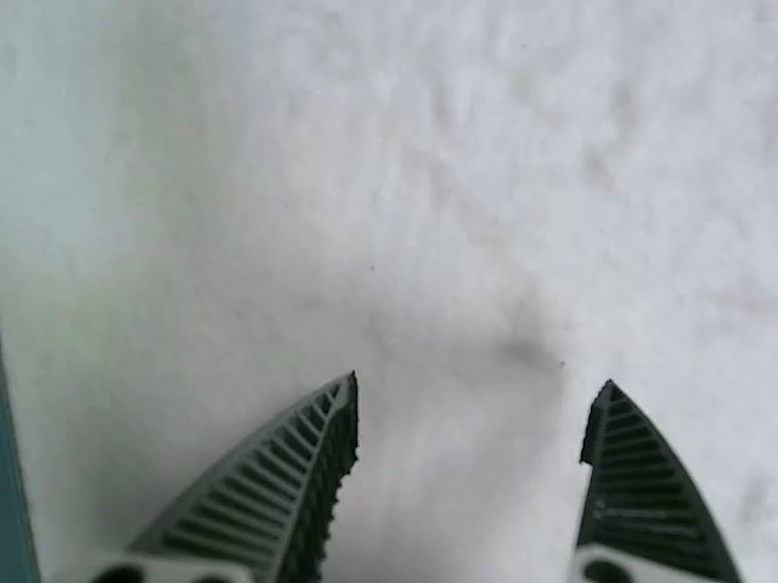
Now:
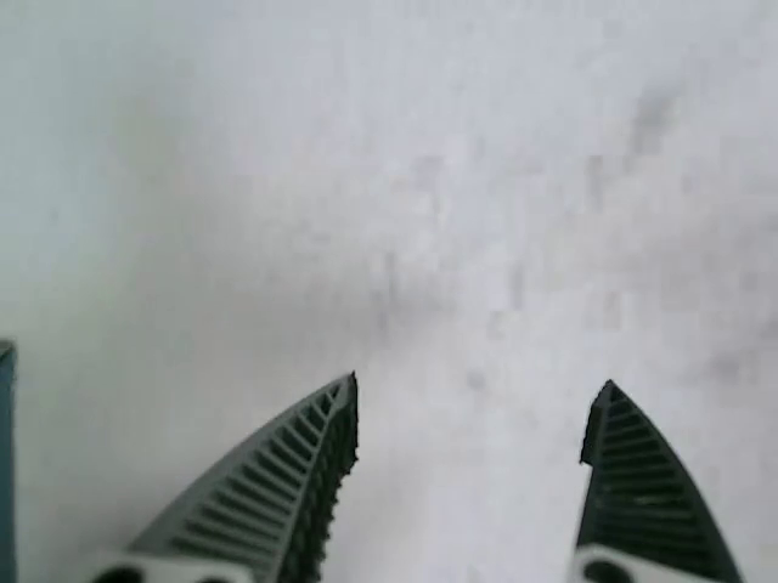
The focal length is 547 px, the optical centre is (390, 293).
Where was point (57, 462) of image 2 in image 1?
[47, 393]
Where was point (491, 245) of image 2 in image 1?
[560, 69]
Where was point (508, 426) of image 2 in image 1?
[593, 312]
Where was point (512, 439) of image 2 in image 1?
[598, 327]
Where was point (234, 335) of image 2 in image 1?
[231, 226]
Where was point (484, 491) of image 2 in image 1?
[563, 395]
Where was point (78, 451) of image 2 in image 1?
[68, 379]
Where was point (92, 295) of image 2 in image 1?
[58, 193]
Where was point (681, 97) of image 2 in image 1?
out of view
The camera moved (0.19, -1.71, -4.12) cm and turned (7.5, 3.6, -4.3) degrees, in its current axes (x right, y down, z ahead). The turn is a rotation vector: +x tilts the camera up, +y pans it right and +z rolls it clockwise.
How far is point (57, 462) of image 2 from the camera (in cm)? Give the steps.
Match in image 1: (47, 393)
Lens distortion: small
Without the rotation = (47, 393) rotated by (-7.5, -3.6, 4.3) degrees = (-25, 446)
Parallax in x = -25 - 57 = -82 px
Pixels from centre = -25 - 390 = -415 px
Depth = (focal length * move right - pixels from centre * move ahead) / parallax = (547 * 0.19 - (-415) * (-4.12)) / (-82) = (103.93 - 1709.8) / (-82) = -1605.87 / (-82) = 19.6 cm
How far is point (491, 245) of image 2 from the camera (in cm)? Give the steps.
Match in image 1: (560, 69)
Lens distortion: small
Without the rotation = (560, 69) rotated by (-7.5, -3.6, 4.3) degrees = (529, 163)
Parallax in y = 163 - 245 = -82 px
Pixels from centre = 163 - 293 = -130 px
Depth = (focal length * move down - pixels from centre * move ahead) / parallax = (547 * (-1.71) - (-130) * (-4.12)) / (-82) = (-935.37 - 535.6) / (-82) = -1470.97 / (-82) = 17.9 cm
